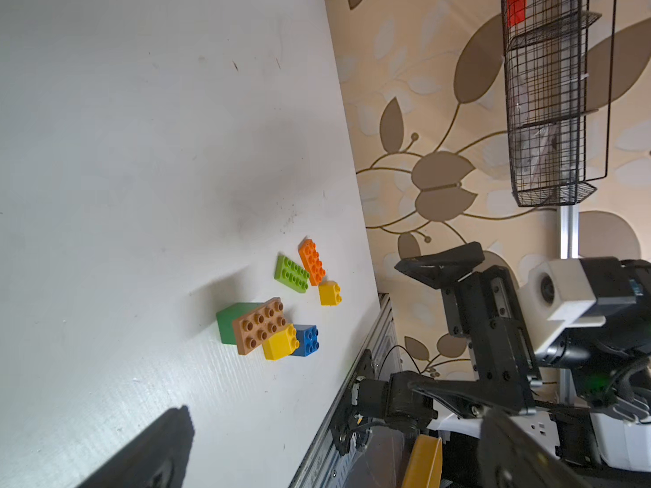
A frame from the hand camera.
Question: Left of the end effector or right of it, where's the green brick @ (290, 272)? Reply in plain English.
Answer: Left, I think.

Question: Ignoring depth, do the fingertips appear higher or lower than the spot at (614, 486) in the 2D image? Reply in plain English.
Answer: In the 2D image, the fingertips appear higher than the spot at (614, 486).

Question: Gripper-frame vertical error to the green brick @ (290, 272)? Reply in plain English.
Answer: It's 115 mm down.

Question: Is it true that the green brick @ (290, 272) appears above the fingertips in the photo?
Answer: Yes.

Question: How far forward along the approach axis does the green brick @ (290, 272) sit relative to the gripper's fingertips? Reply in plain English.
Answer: About 292 mm, forward only.

